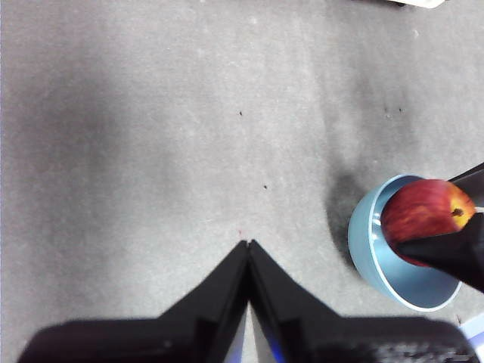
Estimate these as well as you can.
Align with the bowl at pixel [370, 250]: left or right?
Right.
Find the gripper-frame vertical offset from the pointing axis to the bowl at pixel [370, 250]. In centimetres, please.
8.7 centimetres down.
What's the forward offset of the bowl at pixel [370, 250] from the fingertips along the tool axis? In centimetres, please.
About 15.1 centimetres.
